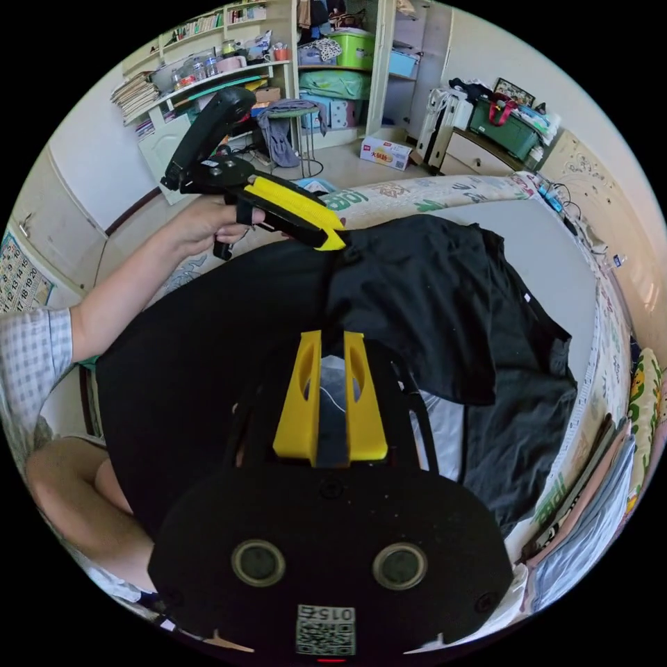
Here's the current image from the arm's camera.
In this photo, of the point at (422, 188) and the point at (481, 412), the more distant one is the point at (422, 188).
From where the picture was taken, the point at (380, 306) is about 24.5 cm away.
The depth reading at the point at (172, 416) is 18.5 cm.
